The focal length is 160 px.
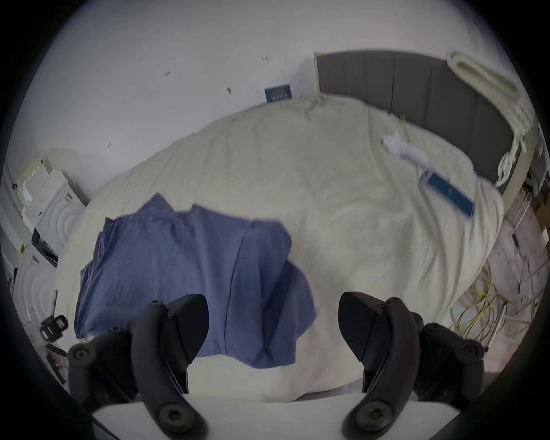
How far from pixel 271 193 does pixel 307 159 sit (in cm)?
12.9

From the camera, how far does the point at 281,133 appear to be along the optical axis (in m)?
0.477

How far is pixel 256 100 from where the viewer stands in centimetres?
88.5

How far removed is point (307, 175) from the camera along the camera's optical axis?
1.052 feet

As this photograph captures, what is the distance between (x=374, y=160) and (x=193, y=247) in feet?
1.346

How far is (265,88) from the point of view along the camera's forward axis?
2.754ft

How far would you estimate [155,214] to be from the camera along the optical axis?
1.089ft

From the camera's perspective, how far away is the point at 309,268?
0.207m

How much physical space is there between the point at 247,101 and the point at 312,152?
840mm

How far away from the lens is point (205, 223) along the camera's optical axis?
0.274 metres

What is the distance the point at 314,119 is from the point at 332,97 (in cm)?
30.3

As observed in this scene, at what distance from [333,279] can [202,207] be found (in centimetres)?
27.6

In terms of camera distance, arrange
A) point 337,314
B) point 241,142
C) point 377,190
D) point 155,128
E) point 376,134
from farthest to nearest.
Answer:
point 155,128 > point 241,142 > point 376,134 > point 377,190 > point 337,314

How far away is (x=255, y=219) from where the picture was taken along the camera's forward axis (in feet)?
0.901

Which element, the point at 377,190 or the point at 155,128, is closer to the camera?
the point at 377,190

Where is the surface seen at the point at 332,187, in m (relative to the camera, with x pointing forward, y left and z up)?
(0.289, -0.106, 0.062)

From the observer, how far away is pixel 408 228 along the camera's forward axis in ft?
0.664

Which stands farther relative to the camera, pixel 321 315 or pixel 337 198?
pixel 337 198

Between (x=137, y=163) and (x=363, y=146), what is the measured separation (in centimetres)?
139.6

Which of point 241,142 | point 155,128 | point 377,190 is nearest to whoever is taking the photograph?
point 377,190

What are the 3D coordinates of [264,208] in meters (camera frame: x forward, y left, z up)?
(0.287, 0.019, 0.021)

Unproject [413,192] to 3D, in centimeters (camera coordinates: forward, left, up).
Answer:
(24.0, -26.9, 5.4)

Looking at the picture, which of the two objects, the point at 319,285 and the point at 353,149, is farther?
the point at 353,149
